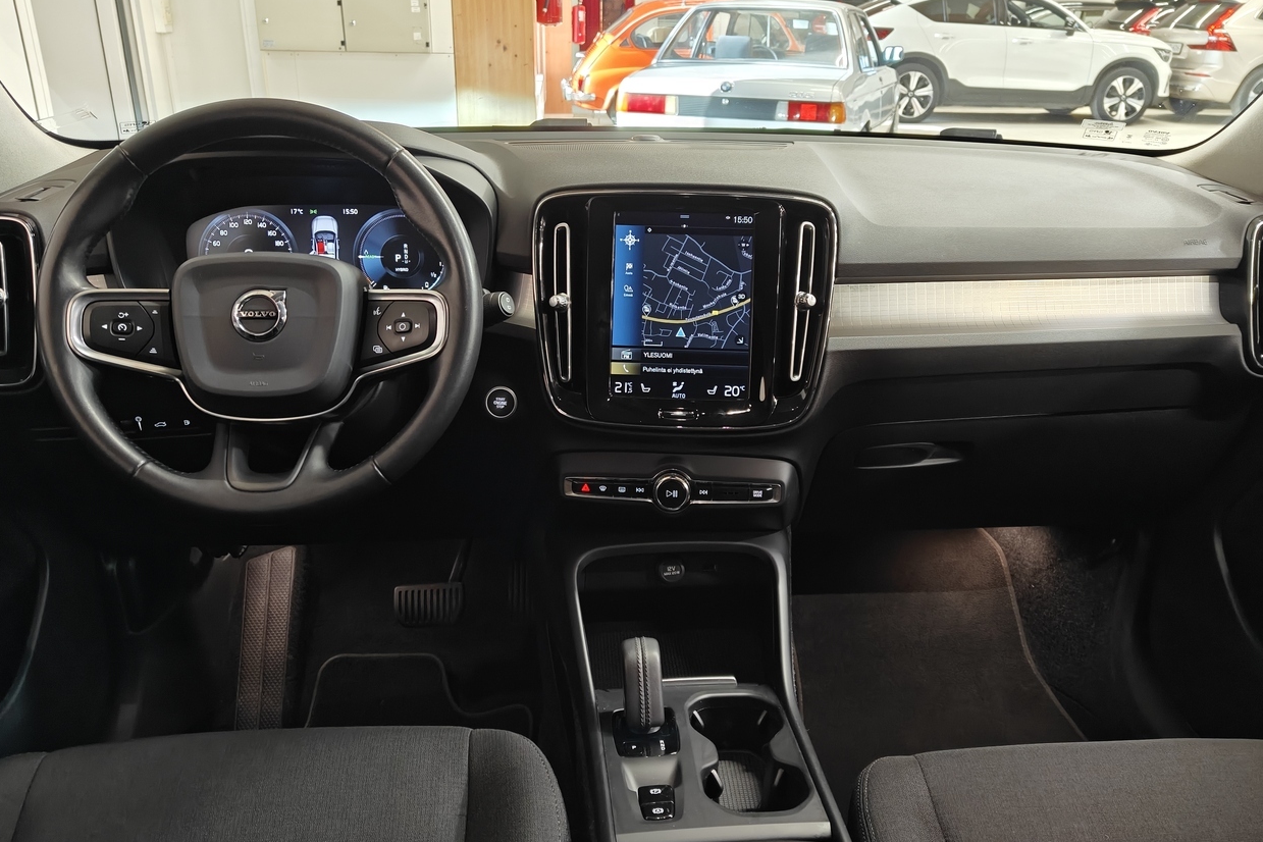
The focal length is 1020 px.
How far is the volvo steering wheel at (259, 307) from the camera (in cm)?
88.4
